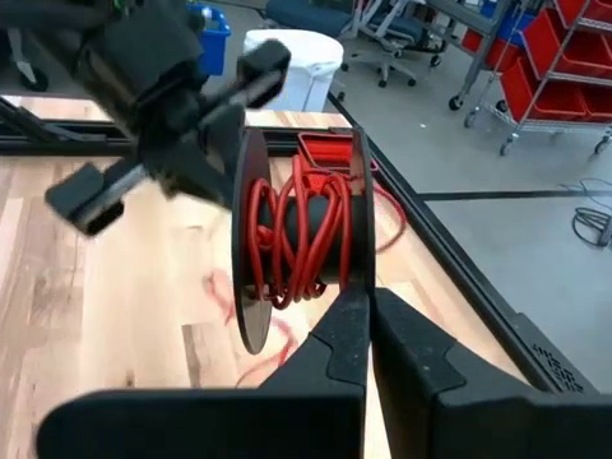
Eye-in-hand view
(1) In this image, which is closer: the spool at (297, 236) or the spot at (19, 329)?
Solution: The spool at (297, 236).
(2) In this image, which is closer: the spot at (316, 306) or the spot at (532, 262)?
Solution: The spot at (316, 306).
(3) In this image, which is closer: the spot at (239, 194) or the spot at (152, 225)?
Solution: The spot at (239, 194).
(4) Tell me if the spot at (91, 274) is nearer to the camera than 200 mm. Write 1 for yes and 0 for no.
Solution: 0
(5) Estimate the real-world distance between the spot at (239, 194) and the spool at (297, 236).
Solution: 22 mm.
